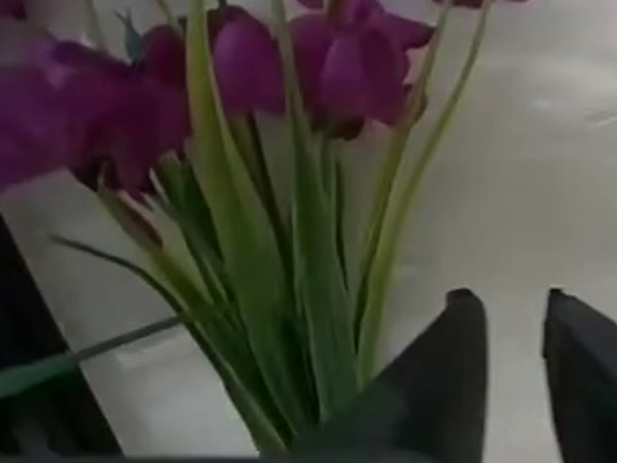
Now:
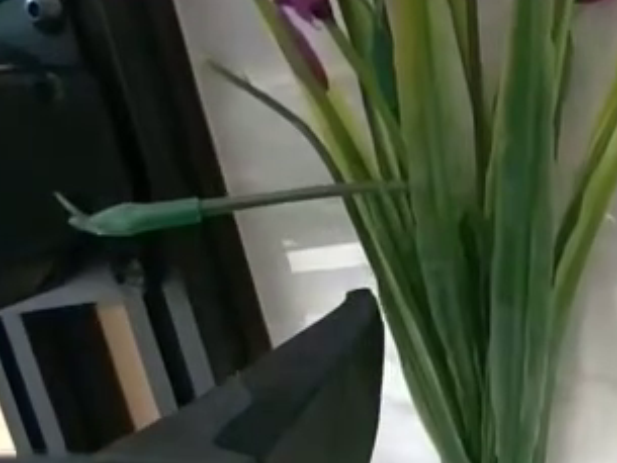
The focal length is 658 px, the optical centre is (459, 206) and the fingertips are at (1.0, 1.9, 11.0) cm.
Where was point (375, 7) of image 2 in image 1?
[184, 171]
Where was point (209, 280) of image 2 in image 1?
[59, 420]
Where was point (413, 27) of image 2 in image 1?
[224, 197]
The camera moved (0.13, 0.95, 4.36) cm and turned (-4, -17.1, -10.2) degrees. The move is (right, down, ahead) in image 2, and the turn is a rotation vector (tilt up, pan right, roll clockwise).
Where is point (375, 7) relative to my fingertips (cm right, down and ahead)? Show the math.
Match in image 1: (184, 171)
Lens distortion: small
Corrected for the turn = (184, 171) rotated by (4, 17.1, 10.2) degrees = (406, 100)
Disparity in y = 100 − 7 = 93 px
Pixels from centre = 100 − 206 = -106 px
Depth = (focal length × move down − pixels from centre × move ahead) ÷ disparity = (658 × 0.95 − (-106) × 4.36) ÷ 93 = (625.1 − (-462.16)) ÷ 93 = 1087.26 ÷ 93 = 11.7 cm
Right of the camera = (x − centre x) × depth ÷ focal length = (375 − 459) × 11.7 ÷ 658 = -1.5 cm
Down from the camera = (y − centre y) × depth ÷ focal length = (7 − 206) × 11.7 ÷ 658 = -3.5 cm
From the fingertips = (right, down, depth) − fingertips = (-1.5, -3.5, 11.7) − (1.0, 1.9, 11.0) = (-2.5, -5.4, 0.7) cm
Between the fingers? no
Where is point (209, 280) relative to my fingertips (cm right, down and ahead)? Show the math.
Match in image 1: (59, 420)
Lens distortion: small
Corrected for the turn = (59, 420) rotated by (4, 17.1, 10.2) degrees = (273, 300)
Disparity in x = 273 − 209 = 64 px
Pixels from centre = 273 − 459 = -186 px
Depth = (focal length × move right − pixels from centre × move ahead) ÷ disparity = (658 × 0.13 − (-186) × 4.36) ÷ 64 = (85.54 − (-810.96)) ÷ 64 = 896.5 ÷ 64 = 14.0 cm
Right of the camera = (x − centre x) × depth ÷ focal length = (209 − 459) × 14.0 ÷ 658 = -5.3 cm
Down from the camera = (y − centre y) × depth ÷ focal length = (280 − 206) × 14.0 ÷ 658 = 1.6 cm
From the fingertips = (right, down, depth) − fingertips = (-5.3, 1.6, 14.0) − (1.0, 1.9, 11.0) = (-6.3, -0.3, 3.0) cm
Between the fingers? no
